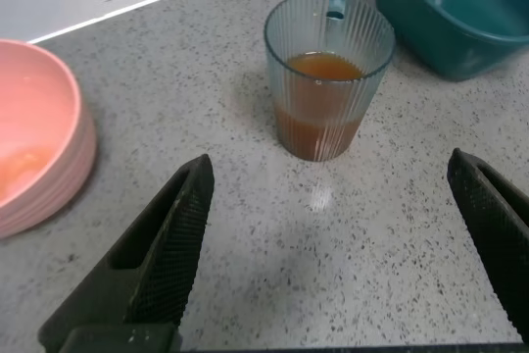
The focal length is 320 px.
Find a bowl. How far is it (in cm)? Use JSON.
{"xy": [46, 122], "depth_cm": 25.0}
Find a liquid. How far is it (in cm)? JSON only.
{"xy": [318, 126], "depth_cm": 22.3}
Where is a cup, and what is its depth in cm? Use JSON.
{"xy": [327, 35], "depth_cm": 23.6}
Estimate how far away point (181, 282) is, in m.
0.090
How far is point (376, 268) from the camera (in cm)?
23.9
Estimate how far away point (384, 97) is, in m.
0.313
